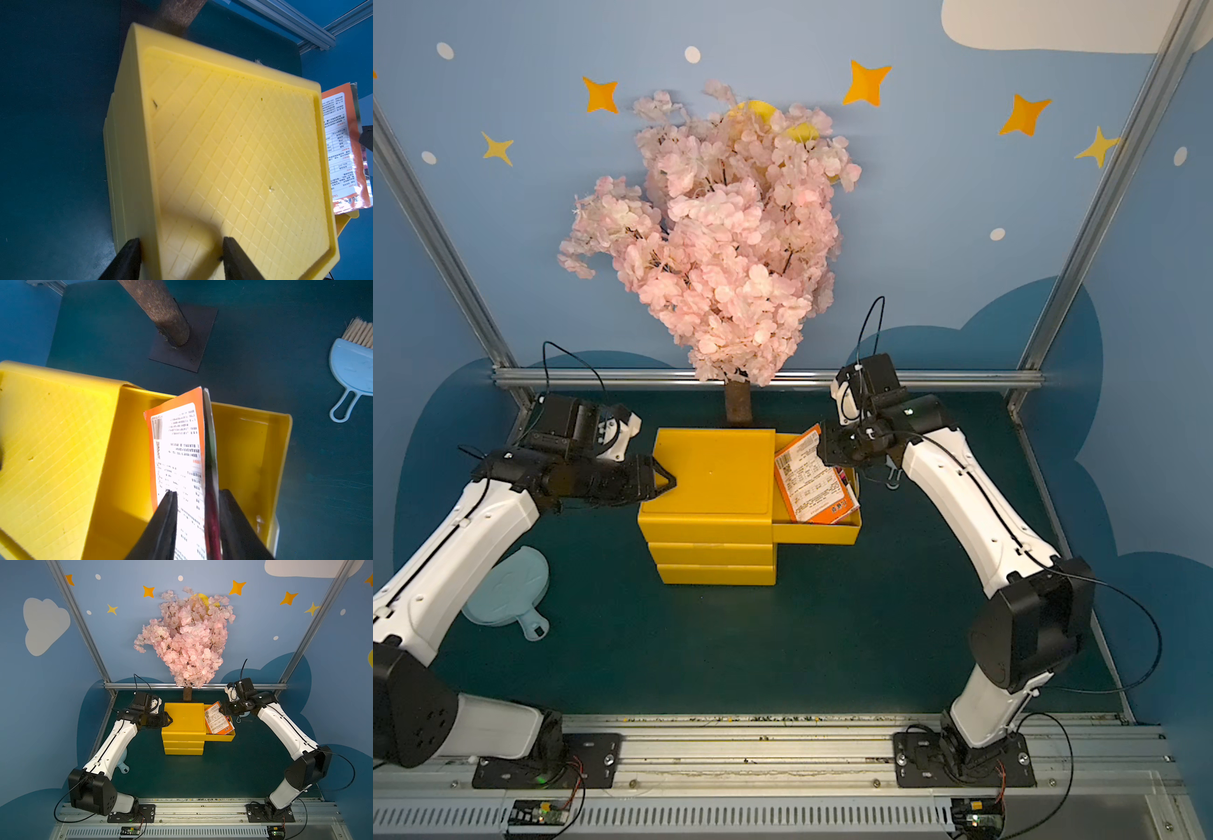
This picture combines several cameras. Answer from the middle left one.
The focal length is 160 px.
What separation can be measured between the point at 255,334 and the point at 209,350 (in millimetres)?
99

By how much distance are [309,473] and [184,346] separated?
0.346 metres

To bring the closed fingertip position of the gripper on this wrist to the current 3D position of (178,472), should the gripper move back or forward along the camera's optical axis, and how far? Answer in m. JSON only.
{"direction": "forward", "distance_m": 0.031}

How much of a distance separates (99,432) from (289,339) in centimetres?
34.5

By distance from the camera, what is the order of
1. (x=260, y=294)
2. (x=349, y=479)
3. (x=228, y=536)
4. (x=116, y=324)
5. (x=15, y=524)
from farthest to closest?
1. (x=116, y=324)
2. (x=260, y=294)
3. (x=349, y=479)
4. (x=15, y=524)
5. (x=228, y=536)

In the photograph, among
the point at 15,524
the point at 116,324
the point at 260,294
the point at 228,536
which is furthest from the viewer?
the point at 116,324

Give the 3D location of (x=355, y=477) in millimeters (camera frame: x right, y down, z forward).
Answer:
(266, 85, 238)

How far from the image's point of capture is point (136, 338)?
0.431 m

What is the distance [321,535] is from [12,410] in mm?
464

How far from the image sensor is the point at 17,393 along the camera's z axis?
195mm

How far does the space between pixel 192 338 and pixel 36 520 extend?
37.3 centimetres

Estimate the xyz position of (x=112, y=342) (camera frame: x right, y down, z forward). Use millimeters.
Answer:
(-218, -213, 464)

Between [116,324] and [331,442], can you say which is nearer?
[331,442]

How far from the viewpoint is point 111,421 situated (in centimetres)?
14.0

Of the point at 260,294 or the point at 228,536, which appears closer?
the point at 228,536

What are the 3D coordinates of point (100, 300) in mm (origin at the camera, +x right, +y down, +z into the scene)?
(-276, -357, 503)

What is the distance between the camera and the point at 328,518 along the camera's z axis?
24.7 centimetres

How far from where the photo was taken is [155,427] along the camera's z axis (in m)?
0.163

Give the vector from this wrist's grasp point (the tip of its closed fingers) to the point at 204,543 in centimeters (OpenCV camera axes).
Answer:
(0.2, 2.3, 0.3)

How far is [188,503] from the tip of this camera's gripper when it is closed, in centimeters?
2.0

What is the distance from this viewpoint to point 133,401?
0.523 ft

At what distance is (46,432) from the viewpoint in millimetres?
171

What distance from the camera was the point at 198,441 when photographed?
0.106 metres

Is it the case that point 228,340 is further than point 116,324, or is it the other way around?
point 116,324

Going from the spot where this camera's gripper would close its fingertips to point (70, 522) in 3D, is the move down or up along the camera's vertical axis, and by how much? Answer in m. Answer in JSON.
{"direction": "down", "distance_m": 0.038}

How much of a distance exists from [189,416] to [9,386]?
23.9 cm

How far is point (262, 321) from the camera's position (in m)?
0.308
